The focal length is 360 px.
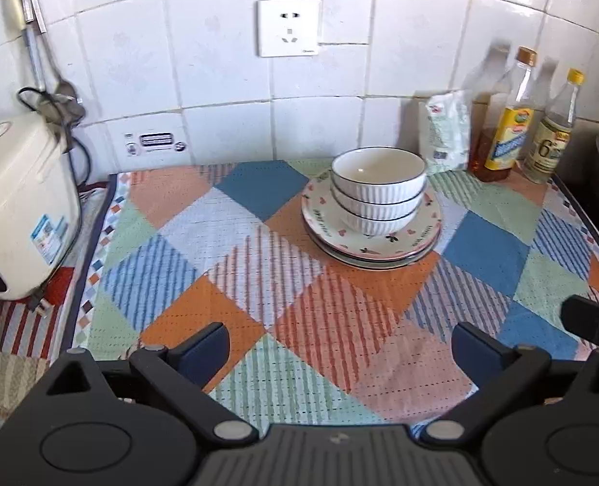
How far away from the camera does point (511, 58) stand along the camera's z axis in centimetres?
48.2

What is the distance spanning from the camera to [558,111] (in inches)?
19.80

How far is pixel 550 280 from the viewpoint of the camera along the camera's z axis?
45.2 centimetres

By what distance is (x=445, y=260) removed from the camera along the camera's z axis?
484mm

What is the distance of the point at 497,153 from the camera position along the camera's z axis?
547 millimetres

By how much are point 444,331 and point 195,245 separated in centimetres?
35.9

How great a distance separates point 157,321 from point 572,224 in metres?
0.703

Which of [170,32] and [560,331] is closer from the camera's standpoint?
[560,331]

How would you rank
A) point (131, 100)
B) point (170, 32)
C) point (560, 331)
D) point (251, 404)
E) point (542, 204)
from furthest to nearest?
point (542, 204), point (131, 100), point (170, 32), point (560, 331), point (251, 404)

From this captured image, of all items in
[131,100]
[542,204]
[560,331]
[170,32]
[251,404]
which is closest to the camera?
[251,404]

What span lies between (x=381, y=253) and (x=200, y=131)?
1.185ft

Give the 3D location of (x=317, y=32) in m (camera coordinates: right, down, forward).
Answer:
(0.019, -0.304, 0.460)

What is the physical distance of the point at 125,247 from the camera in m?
0.511

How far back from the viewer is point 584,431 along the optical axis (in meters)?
0.044

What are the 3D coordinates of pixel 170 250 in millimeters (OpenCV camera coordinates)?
(-189, 10, 509)

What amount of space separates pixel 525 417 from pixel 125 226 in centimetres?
58.6

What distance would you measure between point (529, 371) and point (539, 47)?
64.3cm

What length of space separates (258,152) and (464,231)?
0.370 meters

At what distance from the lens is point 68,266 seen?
0.493 metres

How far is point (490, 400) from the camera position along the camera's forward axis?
2.50 inches

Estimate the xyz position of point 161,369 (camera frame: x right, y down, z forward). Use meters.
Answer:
(-0.035, 0.031, 0.082)

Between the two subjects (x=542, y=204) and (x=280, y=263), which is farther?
(x=542, y=204)

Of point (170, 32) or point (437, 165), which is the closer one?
point (170, 32)
